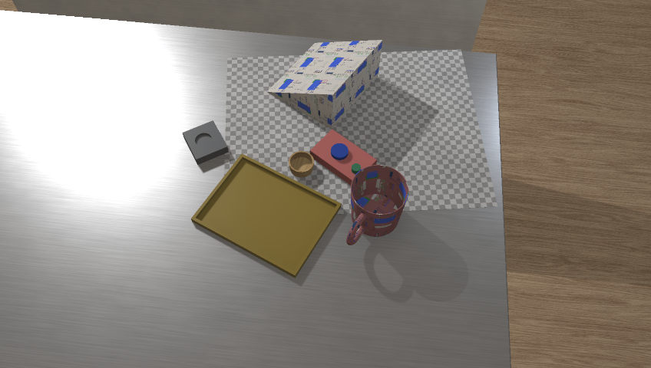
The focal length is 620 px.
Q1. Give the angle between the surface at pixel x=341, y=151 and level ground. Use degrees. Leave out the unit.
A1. 0

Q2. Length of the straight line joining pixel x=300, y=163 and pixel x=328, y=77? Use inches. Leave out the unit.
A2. 5.9

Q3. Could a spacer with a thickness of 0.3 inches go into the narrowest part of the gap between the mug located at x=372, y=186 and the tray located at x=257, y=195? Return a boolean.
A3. true

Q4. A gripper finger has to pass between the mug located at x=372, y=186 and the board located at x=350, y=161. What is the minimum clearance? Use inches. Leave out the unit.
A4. 0.8

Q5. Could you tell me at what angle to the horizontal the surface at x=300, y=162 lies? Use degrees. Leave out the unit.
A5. 0

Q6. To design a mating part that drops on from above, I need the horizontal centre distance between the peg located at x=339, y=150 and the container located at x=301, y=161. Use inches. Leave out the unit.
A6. 2.5

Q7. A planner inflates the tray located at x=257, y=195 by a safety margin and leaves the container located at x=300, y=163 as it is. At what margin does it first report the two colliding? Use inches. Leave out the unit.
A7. 0.4

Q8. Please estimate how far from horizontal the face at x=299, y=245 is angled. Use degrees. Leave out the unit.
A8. 0

